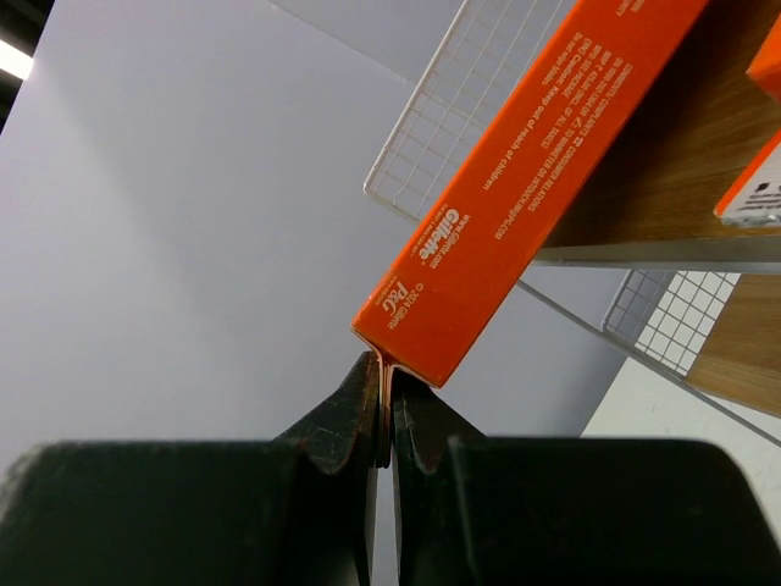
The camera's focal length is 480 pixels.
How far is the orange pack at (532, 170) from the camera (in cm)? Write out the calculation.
Actual size ≈ 2.4 cm
Opposite edges: (484, 137), (572, 198)
Size in pixels = √((572 - 484)² + (198 - 137)²) = 107 px
Depth = focal length × actual size / size in pixels = 480 × 2.4 / 107 = 10.8 cm
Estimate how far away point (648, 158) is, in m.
0.12
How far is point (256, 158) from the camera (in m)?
0.67
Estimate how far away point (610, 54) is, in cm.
10.8
